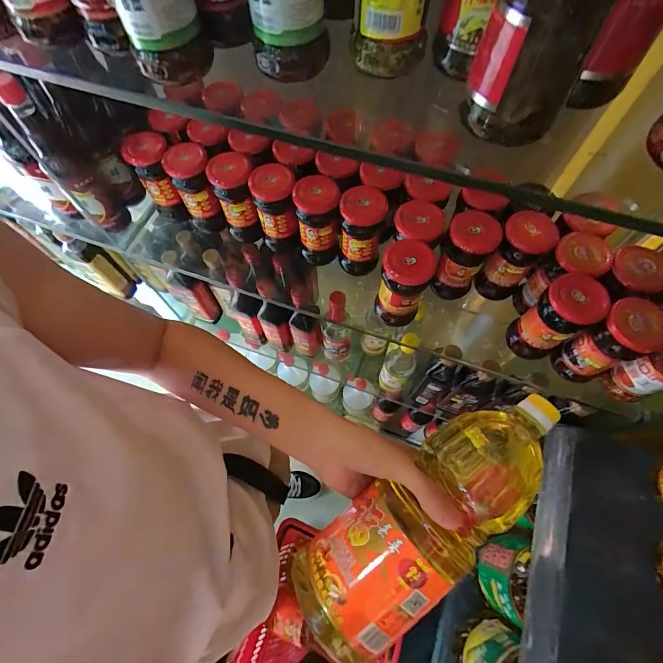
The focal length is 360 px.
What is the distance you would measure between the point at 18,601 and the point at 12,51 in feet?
1.431

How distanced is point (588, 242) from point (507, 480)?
1.040 ft

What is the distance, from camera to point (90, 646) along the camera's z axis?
21.1cm

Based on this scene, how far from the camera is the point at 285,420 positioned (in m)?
0.359

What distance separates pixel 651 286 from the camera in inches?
16.65

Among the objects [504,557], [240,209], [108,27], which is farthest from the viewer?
[504,557]

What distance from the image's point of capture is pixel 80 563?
0.676ft

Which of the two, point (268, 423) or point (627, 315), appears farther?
point (627, 315)

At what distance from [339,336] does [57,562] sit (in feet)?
1.887

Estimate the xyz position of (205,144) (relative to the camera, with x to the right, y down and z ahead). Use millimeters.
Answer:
(-198, -293, 560)

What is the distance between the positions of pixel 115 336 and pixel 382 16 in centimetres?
34.9

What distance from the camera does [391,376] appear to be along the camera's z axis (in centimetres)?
75.3

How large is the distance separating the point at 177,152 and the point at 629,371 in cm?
69.0

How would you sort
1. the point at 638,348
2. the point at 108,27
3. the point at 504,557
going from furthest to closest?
1. the point at 504,557
2. the point at 638,348
3. the point at 108,27

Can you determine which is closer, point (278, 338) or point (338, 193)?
point (338, 193)

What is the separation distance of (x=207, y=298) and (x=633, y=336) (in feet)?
2.560

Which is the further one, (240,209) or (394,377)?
(394,377)

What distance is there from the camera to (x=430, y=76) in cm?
32.2

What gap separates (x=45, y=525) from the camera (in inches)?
7.42

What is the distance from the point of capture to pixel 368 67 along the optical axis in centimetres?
29.9

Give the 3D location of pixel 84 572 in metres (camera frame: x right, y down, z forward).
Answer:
(-0.145, 0.141, 0.209)

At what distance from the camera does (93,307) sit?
314 millimetres

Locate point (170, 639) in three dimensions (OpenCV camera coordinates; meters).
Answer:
(-0.126, 0.240, 0.277)
